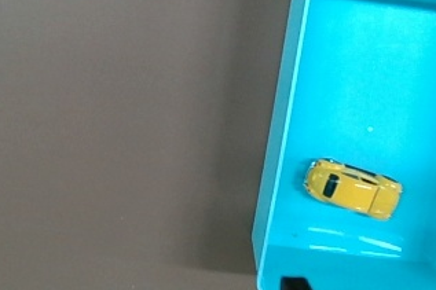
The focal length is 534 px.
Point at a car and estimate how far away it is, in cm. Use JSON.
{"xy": [351, 190], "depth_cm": 58.2}
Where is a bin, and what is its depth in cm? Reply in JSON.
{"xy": [277, 161], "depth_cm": 50.2}
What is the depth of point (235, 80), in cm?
59.4
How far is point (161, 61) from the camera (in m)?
0.591
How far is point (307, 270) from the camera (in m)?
0.586
